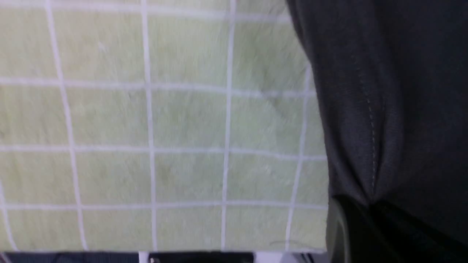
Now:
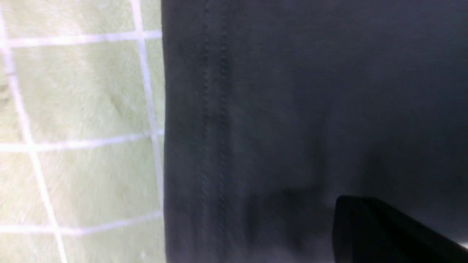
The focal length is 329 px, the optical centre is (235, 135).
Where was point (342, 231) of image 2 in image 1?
on the gripper
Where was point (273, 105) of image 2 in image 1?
out of view
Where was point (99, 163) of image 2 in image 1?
out of view
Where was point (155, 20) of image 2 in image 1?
out of view
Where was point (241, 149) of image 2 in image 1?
out of view
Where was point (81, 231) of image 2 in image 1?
out of view
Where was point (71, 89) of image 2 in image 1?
out of view
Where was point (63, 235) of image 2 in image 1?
out of view
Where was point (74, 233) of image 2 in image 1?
out of view
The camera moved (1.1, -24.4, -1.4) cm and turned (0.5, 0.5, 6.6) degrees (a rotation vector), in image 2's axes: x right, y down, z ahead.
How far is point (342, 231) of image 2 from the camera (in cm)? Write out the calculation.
Same point in image 1: it moves with the camera, so can't triangulate
Depth ≈ 9.1 cm
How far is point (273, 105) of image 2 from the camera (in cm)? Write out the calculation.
Same point in image 1: out of view, so can't triangulate
Depth ≈ 11.7 cm
